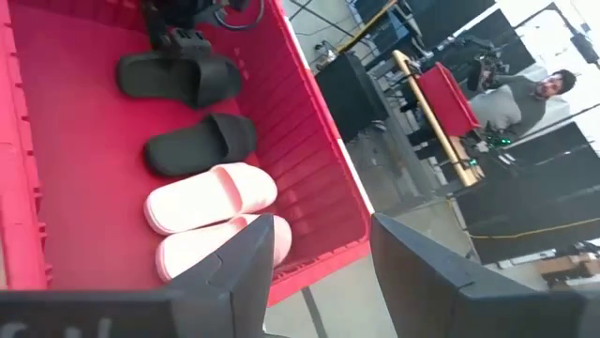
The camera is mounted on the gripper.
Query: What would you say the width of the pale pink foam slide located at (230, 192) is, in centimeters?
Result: 8.4cm
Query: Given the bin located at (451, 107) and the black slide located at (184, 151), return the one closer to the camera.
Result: the black slide
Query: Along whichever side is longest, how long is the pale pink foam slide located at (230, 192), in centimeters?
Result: 21.8cm
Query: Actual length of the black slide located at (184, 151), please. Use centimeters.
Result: 20.8cm
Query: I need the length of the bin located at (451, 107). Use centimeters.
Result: 50.3cm
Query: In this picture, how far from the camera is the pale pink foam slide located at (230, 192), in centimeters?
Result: 52.3cm
